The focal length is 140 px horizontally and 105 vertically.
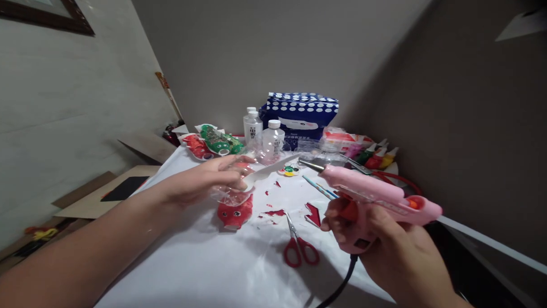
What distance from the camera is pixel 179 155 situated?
0.511 metres

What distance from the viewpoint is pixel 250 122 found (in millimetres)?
474

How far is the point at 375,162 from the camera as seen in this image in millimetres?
436

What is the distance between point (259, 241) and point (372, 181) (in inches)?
9.51

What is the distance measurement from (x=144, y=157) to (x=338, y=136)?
207.6 cm

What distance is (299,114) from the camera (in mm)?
433

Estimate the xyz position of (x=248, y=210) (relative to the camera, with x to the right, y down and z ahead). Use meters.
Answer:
(-0.048, 0.142, 0.264)

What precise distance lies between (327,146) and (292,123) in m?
0.168

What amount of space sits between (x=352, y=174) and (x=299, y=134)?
0.399 m

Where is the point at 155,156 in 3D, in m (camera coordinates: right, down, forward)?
(-1.457, 0.042, 1.642)

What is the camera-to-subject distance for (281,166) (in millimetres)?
170

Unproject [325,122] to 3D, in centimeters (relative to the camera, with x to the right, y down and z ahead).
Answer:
(16.0, -12.9, 44.7)

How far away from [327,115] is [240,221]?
417 millimetres

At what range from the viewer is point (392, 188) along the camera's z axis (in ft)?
0.441

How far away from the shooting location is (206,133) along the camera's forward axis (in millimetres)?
452

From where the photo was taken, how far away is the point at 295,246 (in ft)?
0.828

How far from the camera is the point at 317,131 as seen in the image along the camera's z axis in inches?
19.91

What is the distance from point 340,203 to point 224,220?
7.74 inches
